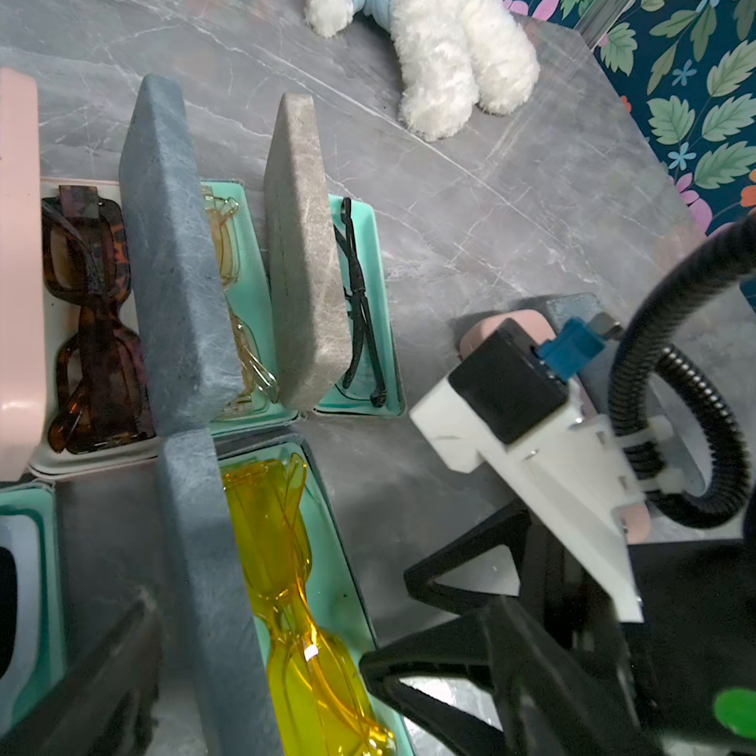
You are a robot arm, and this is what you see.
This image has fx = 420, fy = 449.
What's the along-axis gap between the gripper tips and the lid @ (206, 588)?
Approx. 30 millimeters
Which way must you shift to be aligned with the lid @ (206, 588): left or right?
Left
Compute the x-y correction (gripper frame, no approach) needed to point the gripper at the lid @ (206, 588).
Left: 41 millimeters, then down: 28 millimeters
